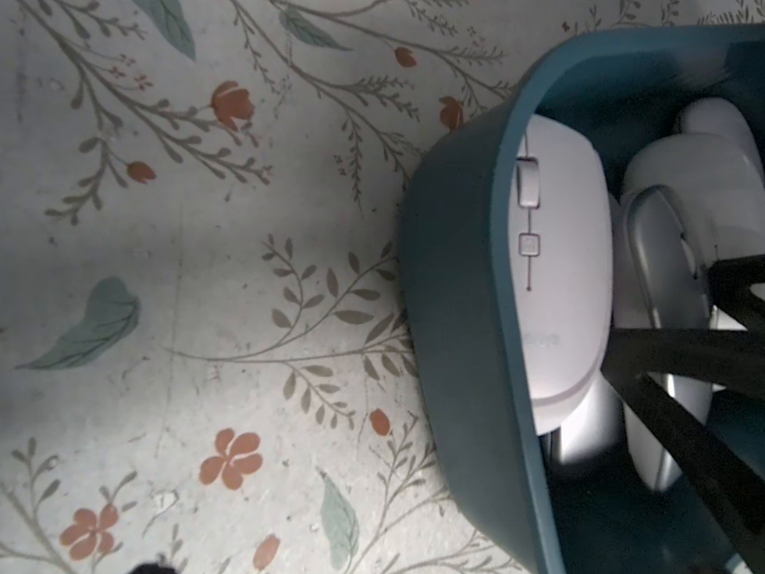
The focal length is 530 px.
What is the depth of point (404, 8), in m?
0.177
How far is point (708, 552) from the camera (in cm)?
17.9
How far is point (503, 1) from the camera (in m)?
0.201
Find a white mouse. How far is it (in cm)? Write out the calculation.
Pixel: (558, 191)
Edges: (559, 123), (559, 427)
Size in pixels = 427 − 123 = 304 px
Physical size ≈ 9.0 cm
Depth = focal length × physical size / size in pixels = 530 × 9.0 / 304 = 15.7 cm
